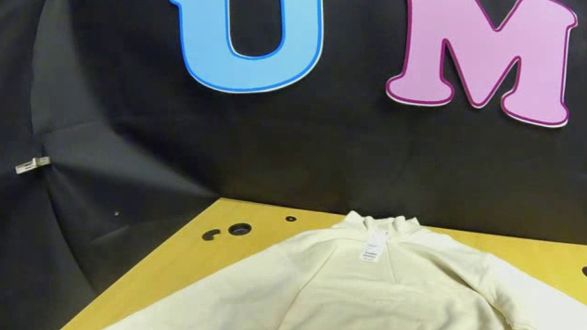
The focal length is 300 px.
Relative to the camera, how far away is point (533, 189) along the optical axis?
18.04 inches

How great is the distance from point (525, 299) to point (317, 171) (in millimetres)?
500

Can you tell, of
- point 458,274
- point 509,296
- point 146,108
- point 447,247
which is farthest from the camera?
point 146,108

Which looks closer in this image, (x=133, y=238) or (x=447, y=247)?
(x=447, y=247)

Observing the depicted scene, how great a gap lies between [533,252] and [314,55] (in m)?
0.65

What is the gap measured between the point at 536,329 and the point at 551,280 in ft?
0.70

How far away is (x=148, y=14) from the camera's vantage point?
54.8cm

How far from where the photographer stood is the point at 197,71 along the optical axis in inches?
22.83

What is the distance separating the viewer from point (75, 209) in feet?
2.17

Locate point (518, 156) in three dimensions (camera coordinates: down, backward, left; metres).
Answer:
(-0.041, -0.443, -0.419)

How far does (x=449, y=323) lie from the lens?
1.135 ft

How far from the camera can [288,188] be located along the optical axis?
0.70 meters

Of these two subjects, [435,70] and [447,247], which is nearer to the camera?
[435,70]

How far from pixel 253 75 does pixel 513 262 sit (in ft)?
2.20

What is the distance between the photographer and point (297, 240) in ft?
1.97

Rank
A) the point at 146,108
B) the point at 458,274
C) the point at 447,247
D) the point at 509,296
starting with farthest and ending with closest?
1. the point at 146,108
2. the point at 447,247
3. the point at 458,274
4. the point at 509,296

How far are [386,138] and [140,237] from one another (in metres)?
0.73

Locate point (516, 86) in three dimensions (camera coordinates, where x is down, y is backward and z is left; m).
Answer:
(-0.178, -0.394, -0.374)

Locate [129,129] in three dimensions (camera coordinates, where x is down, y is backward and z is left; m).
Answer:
(-0.129, -0.720, 0.444)

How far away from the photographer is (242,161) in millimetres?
695

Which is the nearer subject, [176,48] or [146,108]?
[176,48]

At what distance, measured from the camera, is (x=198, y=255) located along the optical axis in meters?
0.57

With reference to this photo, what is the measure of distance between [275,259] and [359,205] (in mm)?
240
